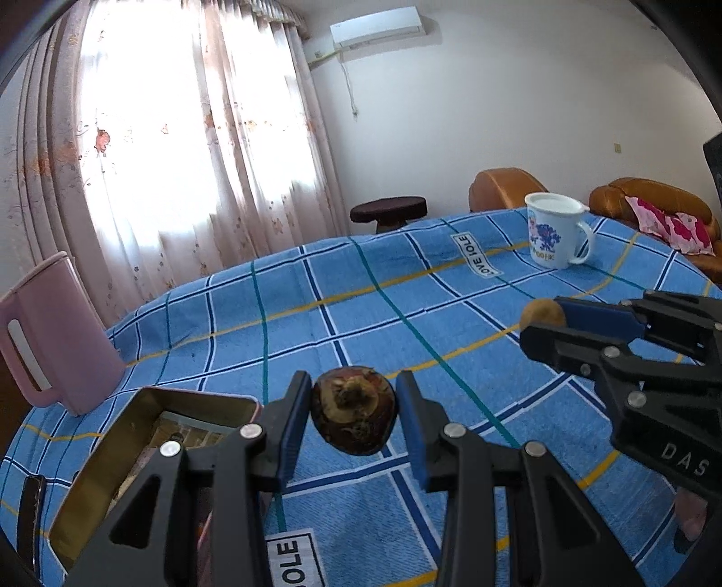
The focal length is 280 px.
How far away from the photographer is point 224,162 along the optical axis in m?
1.118

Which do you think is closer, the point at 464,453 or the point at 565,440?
the point at 464,453

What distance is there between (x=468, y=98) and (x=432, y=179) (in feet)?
2.781

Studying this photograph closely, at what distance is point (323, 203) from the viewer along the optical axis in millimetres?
2113

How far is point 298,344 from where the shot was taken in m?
0.292

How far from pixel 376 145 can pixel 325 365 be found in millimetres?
2438

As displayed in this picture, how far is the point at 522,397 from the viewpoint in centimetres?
16.9

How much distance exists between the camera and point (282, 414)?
0.087 meters

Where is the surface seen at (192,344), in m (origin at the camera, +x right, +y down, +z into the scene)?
(-0.220, 0.049, 0.331)

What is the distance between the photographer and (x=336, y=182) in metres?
2.235

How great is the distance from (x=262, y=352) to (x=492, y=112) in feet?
8.309

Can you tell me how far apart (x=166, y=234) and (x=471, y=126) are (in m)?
2.331

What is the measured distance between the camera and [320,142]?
202.8 cm

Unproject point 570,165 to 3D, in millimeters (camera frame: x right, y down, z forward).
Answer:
(1945, -1279, 1641)

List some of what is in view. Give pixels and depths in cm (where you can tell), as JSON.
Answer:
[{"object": "dark brown mangosteen", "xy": [354, 418], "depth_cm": 10.2}, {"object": "pink jug", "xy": [50, 334]}, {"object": "dark stool", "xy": [388, 212], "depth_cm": 193.1}, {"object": "open metal tin", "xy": [118, 443]}, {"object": "white mug", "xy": [555, 235], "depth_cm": 29.7}]

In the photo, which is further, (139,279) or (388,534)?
(139,279)

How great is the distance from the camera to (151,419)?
19.9 cm

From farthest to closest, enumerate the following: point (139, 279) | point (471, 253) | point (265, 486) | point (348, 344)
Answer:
point (139, 279), point (471, 253), point (348, 344), point (265, 486)
